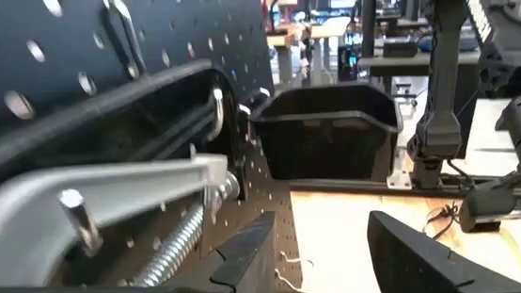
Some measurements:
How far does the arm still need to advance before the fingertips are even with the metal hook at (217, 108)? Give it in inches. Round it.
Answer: Close to 3 in.
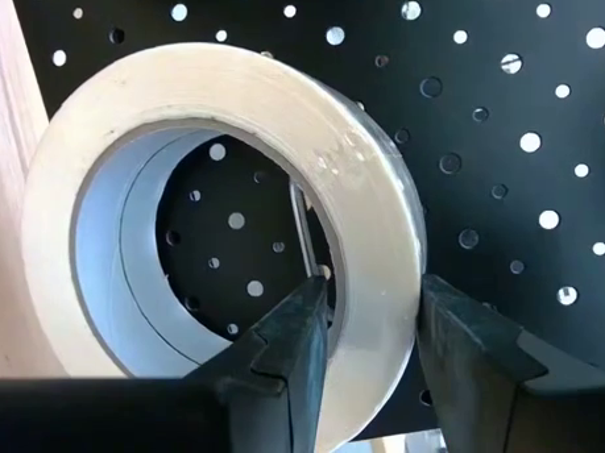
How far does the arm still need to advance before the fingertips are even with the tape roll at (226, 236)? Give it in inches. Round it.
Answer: Close to 2 in.
